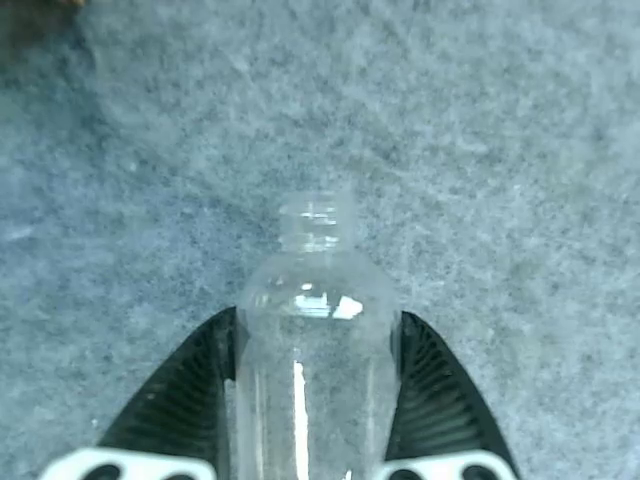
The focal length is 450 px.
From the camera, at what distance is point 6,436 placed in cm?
15.2

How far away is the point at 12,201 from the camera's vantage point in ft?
0.46

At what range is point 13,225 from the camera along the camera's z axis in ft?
0.47

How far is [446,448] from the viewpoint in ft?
0.27

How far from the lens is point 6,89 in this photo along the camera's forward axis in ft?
0.44

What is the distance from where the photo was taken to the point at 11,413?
15.1cm

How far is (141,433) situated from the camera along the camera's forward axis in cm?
8.2

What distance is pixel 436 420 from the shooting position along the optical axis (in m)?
0.09

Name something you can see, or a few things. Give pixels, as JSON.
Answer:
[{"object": "uncapped bottle", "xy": [315, 285]}]
